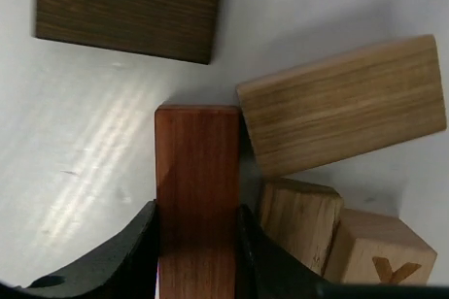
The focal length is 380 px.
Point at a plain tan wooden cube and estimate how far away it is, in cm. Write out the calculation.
Position in the image: (295, 218)
Opposite edges: (259, 211), (332, 233)
Apparent size = √((332 − 259)² + (233 − 211)²) = 76 px
Real size ≈ 2.8 cm
Depth = focal length × real size ÷ apparent size = 380 × 2.8 ÷ 76 = 14.0 cm
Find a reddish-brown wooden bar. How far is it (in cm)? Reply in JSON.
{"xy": [197, 148], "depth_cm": 13.1}
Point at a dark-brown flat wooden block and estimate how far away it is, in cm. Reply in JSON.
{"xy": [129, 0], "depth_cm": 12.0}
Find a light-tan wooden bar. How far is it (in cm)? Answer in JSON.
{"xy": [342, 104], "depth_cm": 11.5}
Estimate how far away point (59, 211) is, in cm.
15.5
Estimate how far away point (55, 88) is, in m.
0.142
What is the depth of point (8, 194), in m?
0.153
